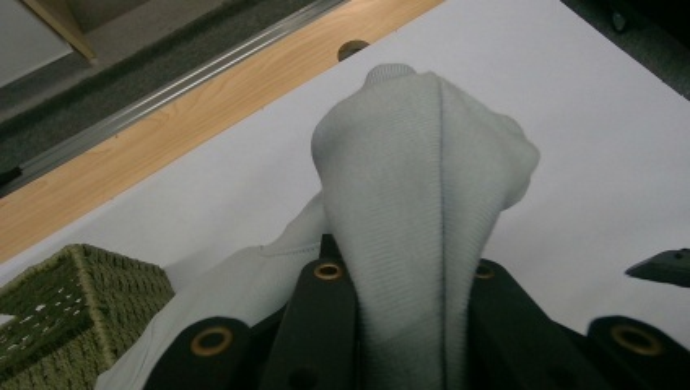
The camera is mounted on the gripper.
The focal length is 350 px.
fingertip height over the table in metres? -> Around 0.246 m.
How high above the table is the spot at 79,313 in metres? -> Around 0.032 m.
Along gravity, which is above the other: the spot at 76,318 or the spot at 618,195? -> The spot at 76,318.
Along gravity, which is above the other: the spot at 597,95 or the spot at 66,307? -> The spot at 66,307.
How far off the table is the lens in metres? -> Around 0.356 m.
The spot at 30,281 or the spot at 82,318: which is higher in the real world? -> The spot at 30,281.
